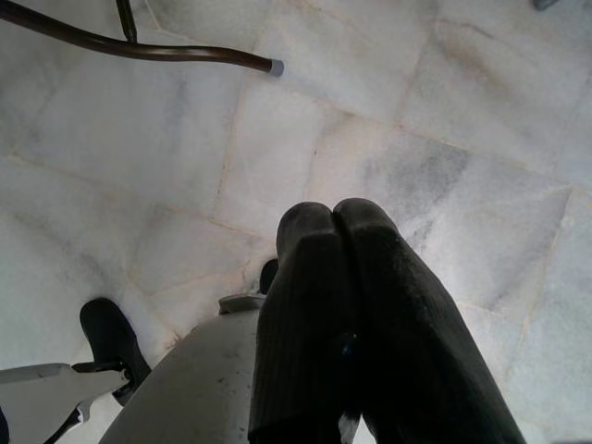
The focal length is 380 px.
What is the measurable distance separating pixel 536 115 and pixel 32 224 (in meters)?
0.87

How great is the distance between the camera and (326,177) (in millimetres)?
632

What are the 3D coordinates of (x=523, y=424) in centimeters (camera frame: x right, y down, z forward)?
(38.2, 34.8, 62.9)

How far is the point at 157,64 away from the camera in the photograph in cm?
63.4

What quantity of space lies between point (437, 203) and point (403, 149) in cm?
10.9

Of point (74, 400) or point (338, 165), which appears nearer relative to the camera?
point (74, 400)

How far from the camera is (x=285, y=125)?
631 millimetres

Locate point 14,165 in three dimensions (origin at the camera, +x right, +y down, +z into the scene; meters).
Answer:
(-0.479, -0.089, 0.636)

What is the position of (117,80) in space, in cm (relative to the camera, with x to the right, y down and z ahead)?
(-30.4, -23.4, 63.5)

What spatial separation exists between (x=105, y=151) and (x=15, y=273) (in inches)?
10.22

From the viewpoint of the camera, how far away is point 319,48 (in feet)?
2.07

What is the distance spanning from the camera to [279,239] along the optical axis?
0.290 ft

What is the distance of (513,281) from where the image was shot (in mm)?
632

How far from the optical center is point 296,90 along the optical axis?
631mm

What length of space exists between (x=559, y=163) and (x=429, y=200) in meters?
0.23

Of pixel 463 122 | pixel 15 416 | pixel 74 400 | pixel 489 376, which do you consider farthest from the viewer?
pixel 463 122

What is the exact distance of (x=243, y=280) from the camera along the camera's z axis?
2.077 ft

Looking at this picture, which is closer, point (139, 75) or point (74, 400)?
point (74, 400)

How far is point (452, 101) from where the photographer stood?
0.63 m

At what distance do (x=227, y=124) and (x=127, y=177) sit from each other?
0.628 feet

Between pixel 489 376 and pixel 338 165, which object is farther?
pixel 338 165

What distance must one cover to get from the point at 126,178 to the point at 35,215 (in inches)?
6.59

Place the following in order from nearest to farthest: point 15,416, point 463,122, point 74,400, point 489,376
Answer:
point 489,376 → point 15,416 → point 74,400 → point 463,122
